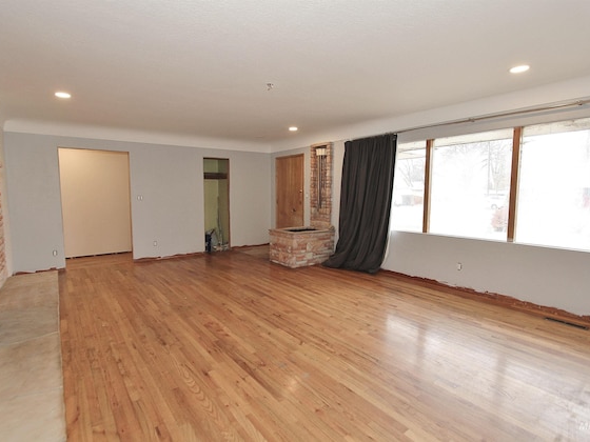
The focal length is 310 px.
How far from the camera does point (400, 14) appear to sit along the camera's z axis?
6.55 ft

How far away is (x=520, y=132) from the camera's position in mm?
3796

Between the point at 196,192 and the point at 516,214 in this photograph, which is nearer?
the point at 516,214

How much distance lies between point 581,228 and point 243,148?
5789 millimetres

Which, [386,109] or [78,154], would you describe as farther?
[78,154]

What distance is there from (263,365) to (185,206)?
467 centimetres

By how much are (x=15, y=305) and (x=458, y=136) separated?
544cm

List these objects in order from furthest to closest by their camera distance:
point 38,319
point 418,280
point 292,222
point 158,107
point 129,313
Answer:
1. point 292,222
2. point 418,280
3. point 158,107
4. point 129,313
5. point 38,319

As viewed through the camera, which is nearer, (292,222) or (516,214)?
(516,214)

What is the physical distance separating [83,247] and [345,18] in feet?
21.2

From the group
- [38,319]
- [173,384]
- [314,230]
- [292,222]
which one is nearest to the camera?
[173,384]

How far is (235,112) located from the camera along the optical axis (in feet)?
14.1

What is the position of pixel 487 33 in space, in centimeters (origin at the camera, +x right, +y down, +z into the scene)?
(134, -132, 227)

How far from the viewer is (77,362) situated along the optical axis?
7.62 feet

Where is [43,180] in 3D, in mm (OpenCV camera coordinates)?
(-4070, -655, 4880)

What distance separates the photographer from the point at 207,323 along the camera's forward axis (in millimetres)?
3095

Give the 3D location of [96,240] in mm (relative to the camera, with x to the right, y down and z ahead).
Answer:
(-4107, 404, 6282)

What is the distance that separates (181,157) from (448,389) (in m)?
5.77

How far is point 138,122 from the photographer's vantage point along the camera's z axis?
4.86m

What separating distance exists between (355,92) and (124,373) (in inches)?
136

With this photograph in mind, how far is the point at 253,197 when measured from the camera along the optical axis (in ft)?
24.3

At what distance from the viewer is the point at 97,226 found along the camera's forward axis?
6283 millimetres

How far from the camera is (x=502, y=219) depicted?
3995mm
